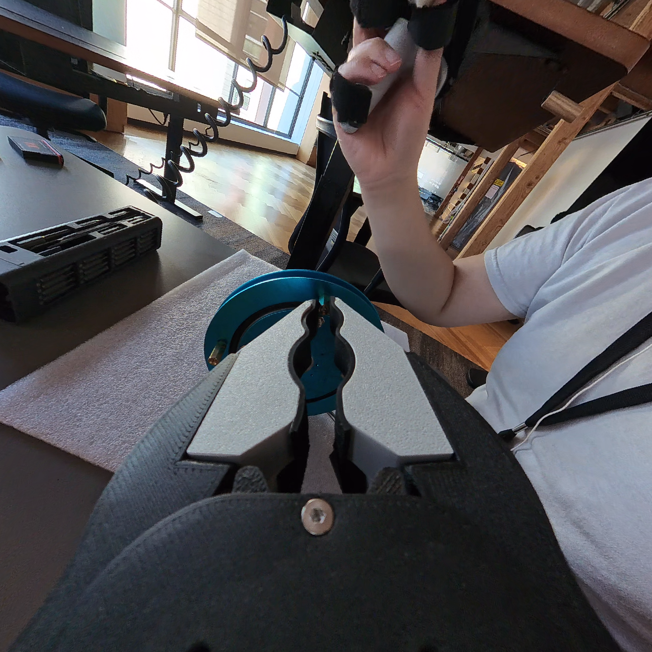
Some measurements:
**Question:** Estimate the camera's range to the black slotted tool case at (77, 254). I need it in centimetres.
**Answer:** Looks like 21.6cm.

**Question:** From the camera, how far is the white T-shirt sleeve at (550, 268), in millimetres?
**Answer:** Roughly 335mm.

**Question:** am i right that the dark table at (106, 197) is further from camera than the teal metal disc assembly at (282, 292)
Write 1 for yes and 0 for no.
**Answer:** 1

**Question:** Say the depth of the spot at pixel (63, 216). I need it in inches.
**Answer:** Close to 12.0in.

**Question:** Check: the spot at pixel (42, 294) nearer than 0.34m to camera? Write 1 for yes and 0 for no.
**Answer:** 1

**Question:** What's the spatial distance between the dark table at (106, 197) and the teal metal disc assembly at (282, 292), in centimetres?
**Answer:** My estimate is 38.4cm.

